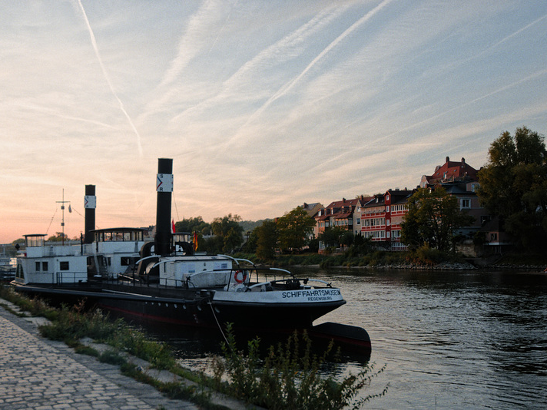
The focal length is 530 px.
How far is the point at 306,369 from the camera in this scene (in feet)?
27.0

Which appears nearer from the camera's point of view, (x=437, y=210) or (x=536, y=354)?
(x=536, y=354)

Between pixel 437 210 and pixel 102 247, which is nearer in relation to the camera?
pixel 102 247

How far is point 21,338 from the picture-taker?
1359 centimetres

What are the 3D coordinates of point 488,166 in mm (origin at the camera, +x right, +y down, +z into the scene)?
(30322, -5359, 75090)

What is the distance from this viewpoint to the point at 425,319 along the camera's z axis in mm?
26459

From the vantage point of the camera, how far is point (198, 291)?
22350 millimetres

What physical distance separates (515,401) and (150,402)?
32.1ft

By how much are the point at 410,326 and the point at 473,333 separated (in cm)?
291

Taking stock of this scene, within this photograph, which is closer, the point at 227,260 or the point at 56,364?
the point at 56,364

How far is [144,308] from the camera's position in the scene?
25.2 metres

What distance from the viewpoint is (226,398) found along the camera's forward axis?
826 cm

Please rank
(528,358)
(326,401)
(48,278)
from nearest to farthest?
(326,401)
(528,358)
(48,278)

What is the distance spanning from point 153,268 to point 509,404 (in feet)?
60.8

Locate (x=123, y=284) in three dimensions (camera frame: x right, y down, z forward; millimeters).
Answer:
(-7924, 4199, 27992)

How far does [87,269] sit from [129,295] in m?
9.43

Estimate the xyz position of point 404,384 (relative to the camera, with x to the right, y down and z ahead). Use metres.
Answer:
(3.68, 5.04, 14.93)

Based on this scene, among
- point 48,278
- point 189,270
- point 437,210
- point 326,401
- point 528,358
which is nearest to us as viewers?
point 326,401

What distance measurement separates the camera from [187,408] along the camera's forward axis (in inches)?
307

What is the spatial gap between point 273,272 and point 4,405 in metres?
62.9

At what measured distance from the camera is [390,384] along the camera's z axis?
48.9ft

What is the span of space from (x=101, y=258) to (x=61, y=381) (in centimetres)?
2568

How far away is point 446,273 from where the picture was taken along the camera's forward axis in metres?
60.6
